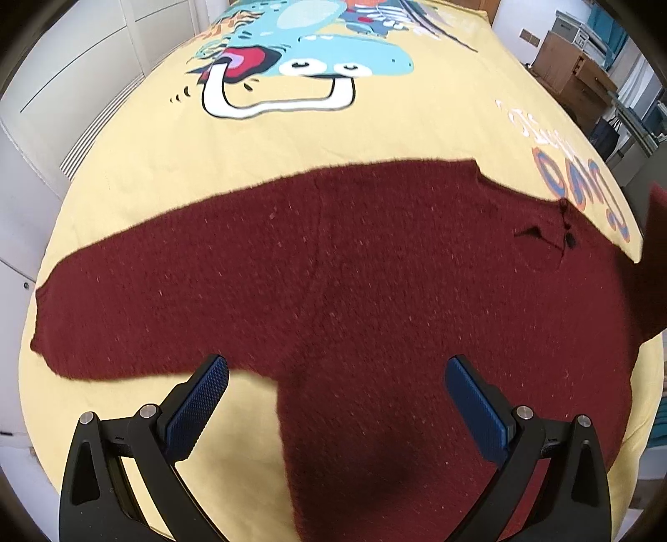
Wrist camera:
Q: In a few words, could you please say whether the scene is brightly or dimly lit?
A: Brightly lit
Q: Give me the range from the camera to the yellow cartoon-print bedspread at (375, 134). [cm]
A: 25.4 cm.
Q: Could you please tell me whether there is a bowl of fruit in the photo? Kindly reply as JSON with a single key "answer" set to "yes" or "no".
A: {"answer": "no"}
Q: Which would the camera see as farther away: pixel (166, 368) or pixel (397, 127)?
A: Pixel (397, 127).
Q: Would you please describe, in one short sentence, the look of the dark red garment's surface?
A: It has a fuzzy, knitted-looking surface flecked with small pale specks.
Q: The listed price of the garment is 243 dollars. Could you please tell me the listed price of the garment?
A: 243 dollars
